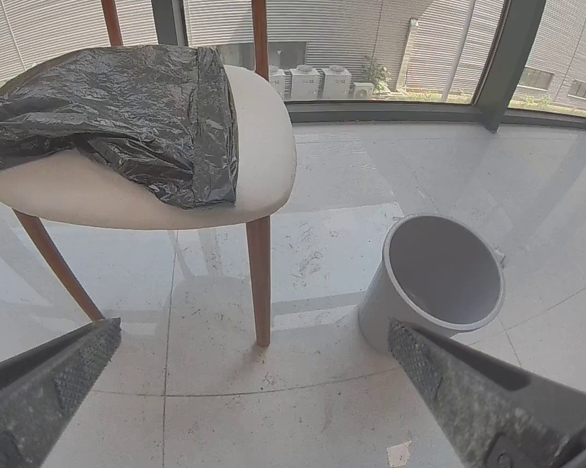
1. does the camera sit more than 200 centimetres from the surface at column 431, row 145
No
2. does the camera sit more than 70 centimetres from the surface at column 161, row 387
No
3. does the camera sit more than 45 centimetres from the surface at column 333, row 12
Yes
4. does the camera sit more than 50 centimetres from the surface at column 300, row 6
Yes
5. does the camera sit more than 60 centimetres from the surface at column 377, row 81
Yes
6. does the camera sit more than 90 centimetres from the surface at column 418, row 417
No
